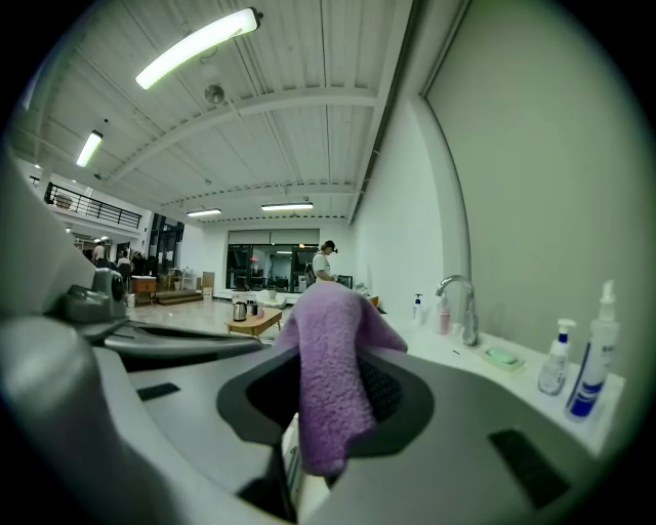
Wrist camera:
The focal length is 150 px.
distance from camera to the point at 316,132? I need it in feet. roughly 5.5 ft
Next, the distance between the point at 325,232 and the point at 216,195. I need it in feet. roughly 9.8 ft
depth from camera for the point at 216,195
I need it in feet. roughly 9.9 ft
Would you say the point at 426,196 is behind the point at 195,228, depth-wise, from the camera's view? no
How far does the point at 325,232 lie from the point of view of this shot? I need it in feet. roughly 14.4 ft
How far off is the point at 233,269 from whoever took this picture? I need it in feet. roughly 14.2 ft
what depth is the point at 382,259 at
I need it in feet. roughly 5.8 ft
